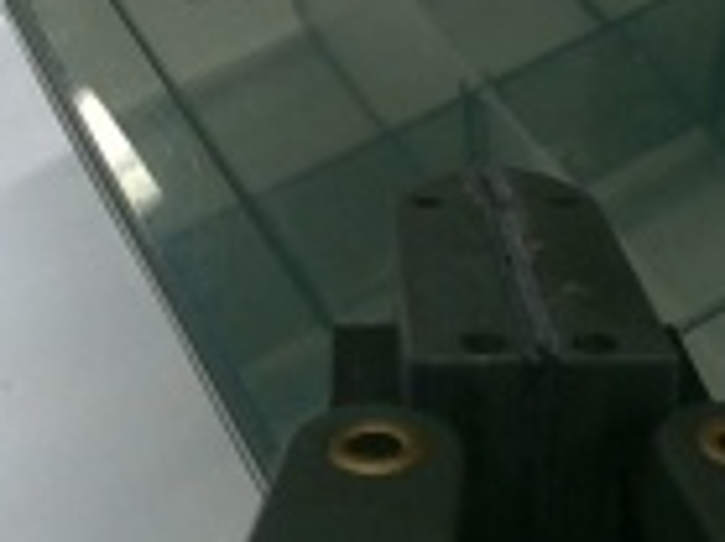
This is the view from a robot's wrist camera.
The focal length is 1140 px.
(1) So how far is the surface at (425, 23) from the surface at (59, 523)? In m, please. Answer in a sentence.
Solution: The distance is about 0.091 m.
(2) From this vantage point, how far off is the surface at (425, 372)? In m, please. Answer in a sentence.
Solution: I'd say 0.079 m.
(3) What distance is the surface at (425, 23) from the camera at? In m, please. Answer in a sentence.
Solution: The camera is 0.161 m from the surface at (425, 23).
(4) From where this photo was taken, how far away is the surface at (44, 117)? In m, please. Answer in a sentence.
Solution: The surface at (44, 117) sits about 0.216 m away.
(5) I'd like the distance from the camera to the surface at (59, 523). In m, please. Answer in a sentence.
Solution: Its depth is about 0.171 m.
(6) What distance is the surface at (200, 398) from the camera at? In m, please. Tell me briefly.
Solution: Depth: 0.180 m.
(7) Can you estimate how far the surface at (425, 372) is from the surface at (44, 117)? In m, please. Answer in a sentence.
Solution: That's roughly 0.155 m.
